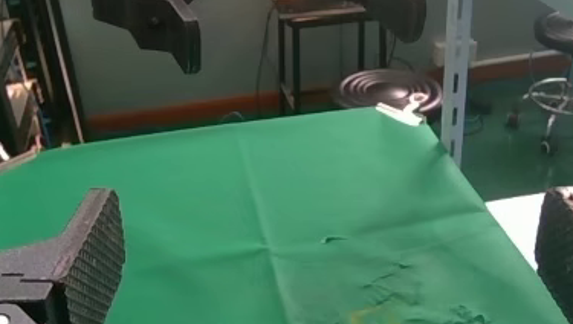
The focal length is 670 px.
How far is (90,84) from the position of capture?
264.2 cm

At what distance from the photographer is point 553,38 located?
7.752 ft

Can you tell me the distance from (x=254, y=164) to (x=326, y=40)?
1932mm

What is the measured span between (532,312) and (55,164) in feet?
2.01

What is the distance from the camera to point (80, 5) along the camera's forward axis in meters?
2.47

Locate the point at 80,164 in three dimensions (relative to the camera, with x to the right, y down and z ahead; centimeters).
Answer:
(-27.1, 0.3, 88.0)

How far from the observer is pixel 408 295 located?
2.148ft

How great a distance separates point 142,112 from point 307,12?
0.84 metres

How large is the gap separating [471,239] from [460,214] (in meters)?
0.05

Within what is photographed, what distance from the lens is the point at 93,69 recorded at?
8.559ft

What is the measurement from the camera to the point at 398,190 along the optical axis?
80.7cm

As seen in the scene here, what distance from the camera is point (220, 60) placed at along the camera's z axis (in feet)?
8.77

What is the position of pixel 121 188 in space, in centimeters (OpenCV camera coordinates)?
(-20.4, 3.3, 82.8)

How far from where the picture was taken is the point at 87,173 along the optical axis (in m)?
0.86

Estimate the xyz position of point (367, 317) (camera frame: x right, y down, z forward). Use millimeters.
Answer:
(77, 148, 632)

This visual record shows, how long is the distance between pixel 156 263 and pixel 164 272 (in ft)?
0.06

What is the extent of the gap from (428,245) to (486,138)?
2.07 m

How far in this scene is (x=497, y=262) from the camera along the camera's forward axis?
69.5 cm
